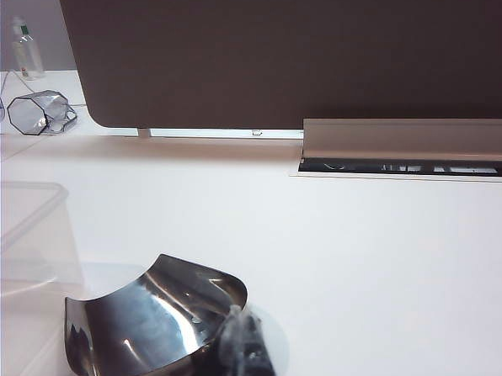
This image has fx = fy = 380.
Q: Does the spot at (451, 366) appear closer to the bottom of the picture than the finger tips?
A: Yes
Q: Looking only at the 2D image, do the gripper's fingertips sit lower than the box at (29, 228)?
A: Yes
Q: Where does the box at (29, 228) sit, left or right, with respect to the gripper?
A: Left
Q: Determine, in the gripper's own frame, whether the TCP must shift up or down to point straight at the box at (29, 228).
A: Down
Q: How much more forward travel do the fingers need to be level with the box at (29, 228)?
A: 6.8 in
